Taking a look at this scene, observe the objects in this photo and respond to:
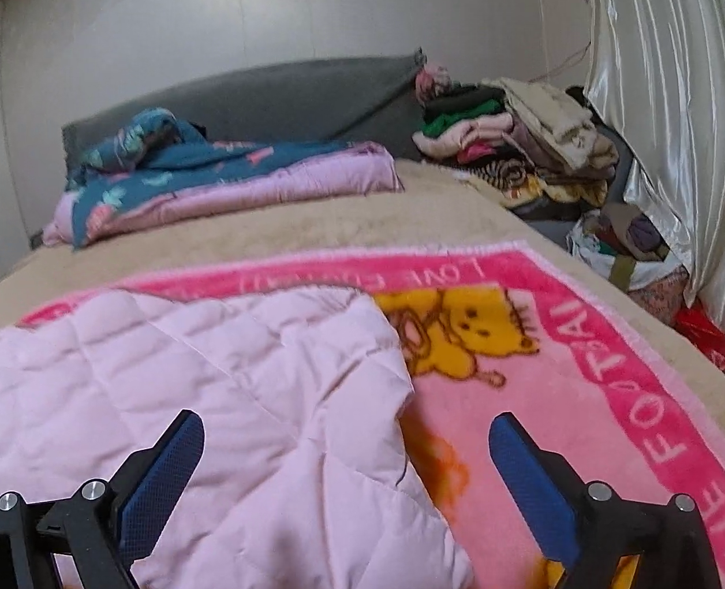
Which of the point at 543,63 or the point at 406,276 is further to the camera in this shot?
the point at 543,63

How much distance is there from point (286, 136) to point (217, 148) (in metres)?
0.519

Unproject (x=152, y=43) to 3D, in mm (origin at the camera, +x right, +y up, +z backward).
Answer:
(-1211, 1524, -1421)

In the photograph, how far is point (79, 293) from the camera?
1.738ft

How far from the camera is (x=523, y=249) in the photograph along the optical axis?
572mm

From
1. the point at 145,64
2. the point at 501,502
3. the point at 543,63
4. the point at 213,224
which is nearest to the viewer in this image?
the point at 501,502

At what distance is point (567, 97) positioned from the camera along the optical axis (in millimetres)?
1287

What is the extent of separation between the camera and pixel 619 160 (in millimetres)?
1200

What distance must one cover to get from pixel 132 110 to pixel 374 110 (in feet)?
4.378

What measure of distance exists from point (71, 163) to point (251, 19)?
1324 millimetres

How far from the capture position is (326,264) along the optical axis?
55.4cm

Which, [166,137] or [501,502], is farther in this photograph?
[166,137]

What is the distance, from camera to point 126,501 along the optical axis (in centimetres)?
5.9

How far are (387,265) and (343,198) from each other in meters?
0.556

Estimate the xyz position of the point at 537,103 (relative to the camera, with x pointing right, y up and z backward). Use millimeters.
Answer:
(769, 844, -1250)

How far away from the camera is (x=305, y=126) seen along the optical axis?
64.04 inches

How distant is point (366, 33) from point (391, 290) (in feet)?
6.180

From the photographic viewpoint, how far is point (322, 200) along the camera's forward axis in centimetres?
103.0

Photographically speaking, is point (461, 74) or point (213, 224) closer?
point (213, 224)

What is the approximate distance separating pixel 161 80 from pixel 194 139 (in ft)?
2.203

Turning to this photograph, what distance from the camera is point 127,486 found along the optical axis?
6.4 cm

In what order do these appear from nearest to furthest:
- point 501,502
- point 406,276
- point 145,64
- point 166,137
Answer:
point 501,502, point 406,276, point 166,137, point 145,64

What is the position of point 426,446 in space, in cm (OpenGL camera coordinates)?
(4.9, -11.3, -24.7)
